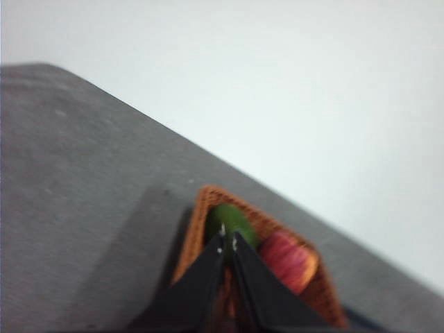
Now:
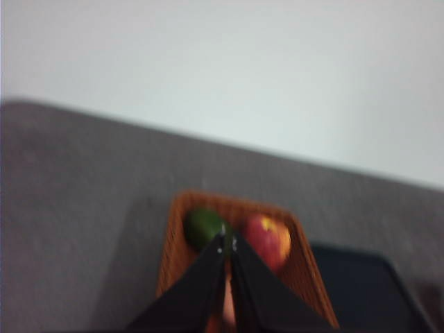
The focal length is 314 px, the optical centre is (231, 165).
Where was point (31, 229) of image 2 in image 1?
[44, 169]
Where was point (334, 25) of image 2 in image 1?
[378, 93]
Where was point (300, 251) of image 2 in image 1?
[320, 283]
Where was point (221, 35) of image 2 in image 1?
[274, 69]
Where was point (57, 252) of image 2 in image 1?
[65, 199]
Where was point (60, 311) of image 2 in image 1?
[53, 255]
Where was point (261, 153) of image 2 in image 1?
[274, 195]
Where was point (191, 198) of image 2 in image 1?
[218, 195]
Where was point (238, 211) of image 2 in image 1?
[260, 226]
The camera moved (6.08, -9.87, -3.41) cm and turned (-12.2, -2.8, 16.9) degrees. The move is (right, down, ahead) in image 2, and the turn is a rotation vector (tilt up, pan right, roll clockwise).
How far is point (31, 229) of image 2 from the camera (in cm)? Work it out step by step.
In image 1: (44, 169)
Lens distortion: small
Corrected for the turn = (44, 169) rotated by (12.2, 2.8, -16.9) degrees = (63, 154)
Parallax in y = 154 - 229 = -75 px
Pixels from centre = 154 - 165 = -11 px
Depth = (focal length × move down - pixels from centre × move ahead) / parallax = (314 × (-9.87) - (-11) × (-3.41)) / (-75) = (-3099.18 - 37.51) / (-75) = -3136.69 / (-75) = 41.8 cm
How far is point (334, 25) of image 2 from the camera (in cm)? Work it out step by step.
In image 1: (378, 93)
Lens distortion: small
Corrected for the turn = (378, 93) rotated by (12.2, 2.8, -16.9) degrees = (370, -33)
Parallax in y = -33 - 25 = -58 px
Pixels from centre = -33 - 165 = -198 px
Depth = (focal length × move down - pixels from centre × move ahead) / parallax = (314 × (-9.87) - (-198) × (-3.41)) / (-58) = (-3099.18 - 675.18) / (-58) = -3774.36 / (-58) = 65.1 cm
